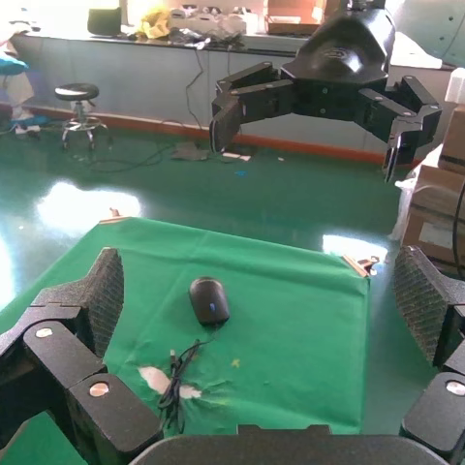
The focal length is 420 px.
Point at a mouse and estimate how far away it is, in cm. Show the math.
Location: (208, 299)
Edge pixels: (201, 277), (218, 327)
Span in pixels = sqrt((218 - 201)^2 + (327 - 277)^2) = 53 px
True span ≈ 8.9 cm
Depth = focal length * true span / span in pixels = 420 * 8.9 / 53 = 70.5 cm
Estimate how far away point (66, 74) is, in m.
3.566
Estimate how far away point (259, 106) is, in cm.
45.5
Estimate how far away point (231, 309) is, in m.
0.725
